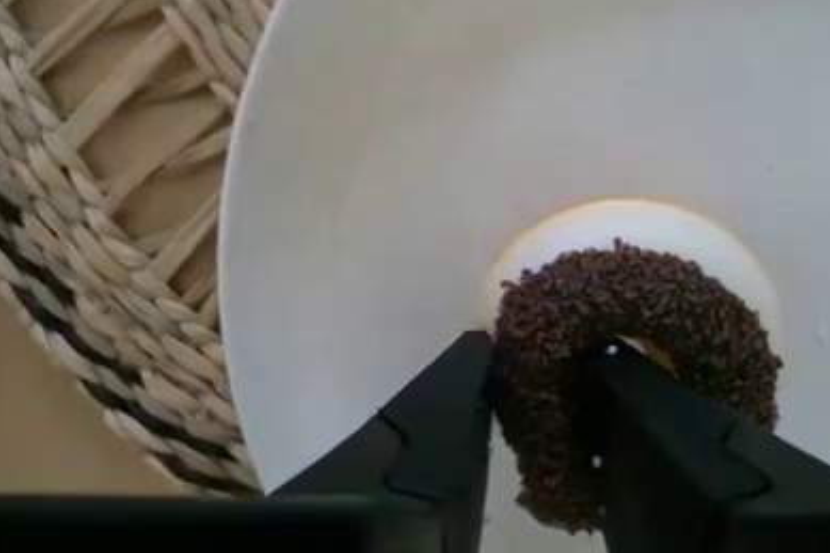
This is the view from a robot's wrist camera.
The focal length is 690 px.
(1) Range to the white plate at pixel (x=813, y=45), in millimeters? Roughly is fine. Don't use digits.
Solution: One hundred twenty-three millimetres
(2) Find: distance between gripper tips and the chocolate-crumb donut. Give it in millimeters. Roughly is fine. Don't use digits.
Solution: Nineteen millimetres
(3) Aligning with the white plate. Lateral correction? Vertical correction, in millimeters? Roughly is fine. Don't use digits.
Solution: Right: fifty millimetres / up: forty-seven millimetres
